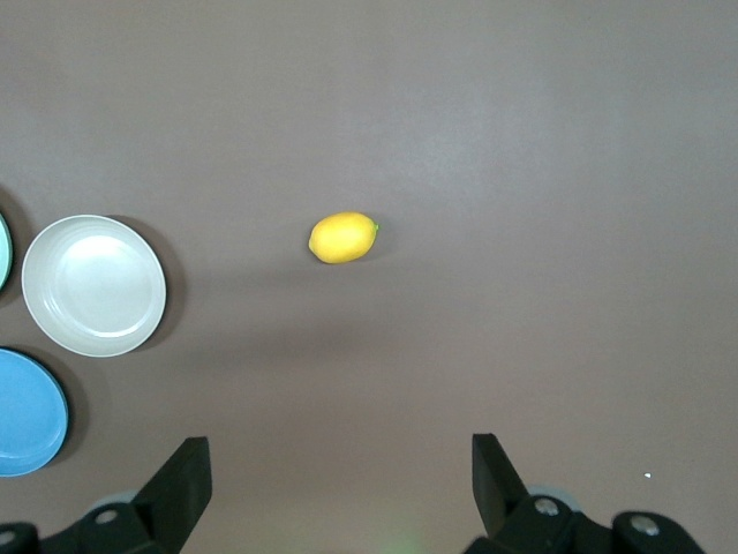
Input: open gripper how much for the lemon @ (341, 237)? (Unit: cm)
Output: 7.7 cm
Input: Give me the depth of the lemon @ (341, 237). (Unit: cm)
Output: 55.4 cm
